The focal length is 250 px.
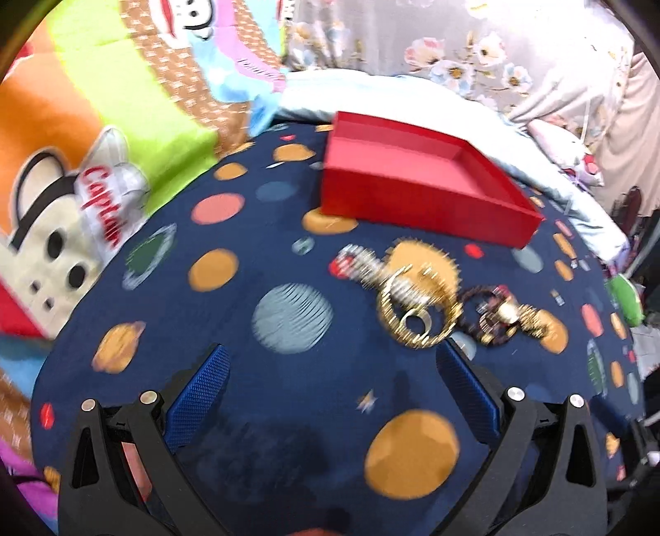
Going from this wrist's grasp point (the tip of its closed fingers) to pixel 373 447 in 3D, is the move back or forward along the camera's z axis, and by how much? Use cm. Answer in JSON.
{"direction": "back", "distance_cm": 2.4}

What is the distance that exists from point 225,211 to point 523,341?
29.0 centimetres

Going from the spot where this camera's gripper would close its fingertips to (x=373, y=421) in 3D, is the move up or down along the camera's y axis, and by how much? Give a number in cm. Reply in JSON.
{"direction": "down", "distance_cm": 4.7}

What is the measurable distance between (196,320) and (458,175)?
1.320ft

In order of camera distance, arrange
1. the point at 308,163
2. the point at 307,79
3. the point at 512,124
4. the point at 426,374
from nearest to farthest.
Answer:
1. the point at 426,374
2. the point at 308,163
3. the point at 307,79
4. the point at 512,124

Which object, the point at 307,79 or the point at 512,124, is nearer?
the point at 307,79

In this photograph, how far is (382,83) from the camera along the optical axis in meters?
0.826

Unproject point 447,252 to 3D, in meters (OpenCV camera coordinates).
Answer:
(0.109, -0.015, 0.218)

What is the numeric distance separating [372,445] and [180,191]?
293 mm

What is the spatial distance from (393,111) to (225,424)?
58.9 centimetres

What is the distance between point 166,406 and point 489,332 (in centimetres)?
20.0

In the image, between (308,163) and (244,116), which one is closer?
(308,163)

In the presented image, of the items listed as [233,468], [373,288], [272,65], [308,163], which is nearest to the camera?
[233,468]

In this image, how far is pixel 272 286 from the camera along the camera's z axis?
169mm

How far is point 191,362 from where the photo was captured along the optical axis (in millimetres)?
125

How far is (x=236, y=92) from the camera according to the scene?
0.352m

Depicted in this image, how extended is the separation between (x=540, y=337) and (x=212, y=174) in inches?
15.27

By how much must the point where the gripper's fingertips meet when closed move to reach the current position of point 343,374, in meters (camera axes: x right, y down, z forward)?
(0.008, 0.025, 0.004)

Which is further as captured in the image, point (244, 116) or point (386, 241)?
point (244, 116)

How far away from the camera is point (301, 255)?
0.192m

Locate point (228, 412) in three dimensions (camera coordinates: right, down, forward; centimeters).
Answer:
(-5.3, 7.6, 11.0)

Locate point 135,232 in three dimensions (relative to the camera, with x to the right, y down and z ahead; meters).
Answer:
(-0.191, -0.035, 0.193)

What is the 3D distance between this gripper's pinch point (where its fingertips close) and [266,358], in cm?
4.0

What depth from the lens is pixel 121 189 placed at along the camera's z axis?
0.168 metres

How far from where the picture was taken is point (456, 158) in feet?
1.276

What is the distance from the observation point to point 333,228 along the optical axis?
8.59 inches

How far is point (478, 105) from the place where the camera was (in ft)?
2.912
